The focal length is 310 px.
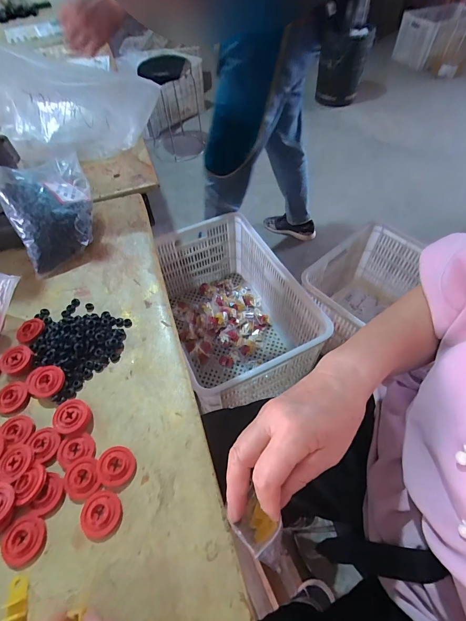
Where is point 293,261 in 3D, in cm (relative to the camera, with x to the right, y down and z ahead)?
(31.4, -25.4, 158.6)

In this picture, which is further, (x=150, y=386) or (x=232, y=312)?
(x=232, y=312)

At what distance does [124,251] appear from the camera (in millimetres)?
445

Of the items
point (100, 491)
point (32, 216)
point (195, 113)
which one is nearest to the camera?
point (100, 491)

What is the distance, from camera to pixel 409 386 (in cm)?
39.5

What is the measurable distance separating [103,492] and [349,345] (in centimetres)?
26.3

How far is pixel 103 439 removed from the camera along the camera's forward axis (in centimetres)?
29.7

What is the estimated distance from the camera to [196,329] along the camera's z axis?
1.21 metres

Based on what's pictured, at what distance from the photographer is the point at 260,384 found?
2.974ft

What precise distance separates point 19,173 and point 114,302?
21.6 centimetres

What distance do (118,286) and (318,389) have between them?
11.44 inches

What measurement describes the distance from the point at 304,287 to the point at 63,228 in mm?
698

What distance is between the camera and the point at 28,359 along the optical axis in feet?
1.12

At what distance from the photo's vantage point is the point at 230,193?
43.68 inches

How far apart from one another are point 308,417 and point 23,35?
1.52 m

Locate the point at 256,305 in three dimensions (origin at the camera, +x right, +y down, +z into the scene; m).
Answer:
(0.100, -0.021, 1.281)

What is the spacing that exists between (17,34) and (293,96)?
97.6 cm

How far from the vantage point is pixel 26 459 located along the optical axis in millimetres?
281

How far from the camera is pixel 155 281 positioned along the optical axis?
0.41 m

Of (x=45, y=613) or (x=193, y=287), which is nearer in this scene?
(x=45, y=613)

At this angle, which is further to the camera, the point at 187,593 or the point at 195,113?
the point at 195,113

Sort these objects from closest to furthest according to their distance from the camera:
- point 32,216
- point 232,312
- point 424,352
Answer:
point 424,352
point 32,216
point 232,312

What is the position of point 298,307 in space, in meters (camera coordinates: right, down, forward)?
(0.211, -0.011, 0.989)
